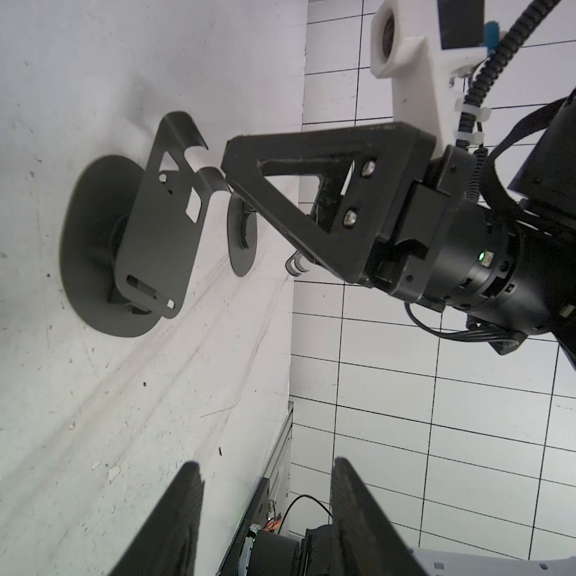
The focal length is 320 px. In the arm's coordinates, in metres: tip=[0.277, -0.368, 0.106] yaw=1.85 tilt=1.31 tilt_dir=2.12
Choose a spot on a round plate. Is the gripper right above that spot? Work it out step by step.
Round plate: at (104, 195)
Spot straight below the gripper: (26, 424)
Error right in the picture ≈ 0.045 m
Error up in the picture ≈ 0.079 m
Picture right, in the arm's axes = (cos(yaw), sin(yaw)) = (cos(1.85), sin(1.85)) = (-0.276, 0.961)
Picture up, in the arm's axes = (-sin(yaw), cos(yaw)) = (-0.961, -0.276)
Move = error right × picture right + error up × picture up = 0.045 × (-0.276, 0.961) + 0.079 × (-0.961, -0.276) = (-0.088, 0.021) m
Goal = tip + move = (0.277, -0.368) + (-0.088, 0.021) = (0.189, -0.347) m
Distance to move = √((-0.088)² + 0.021²) = 0.090 m
Lined up (within 0.02 m)? 0.090 ≥ 0.02, so no
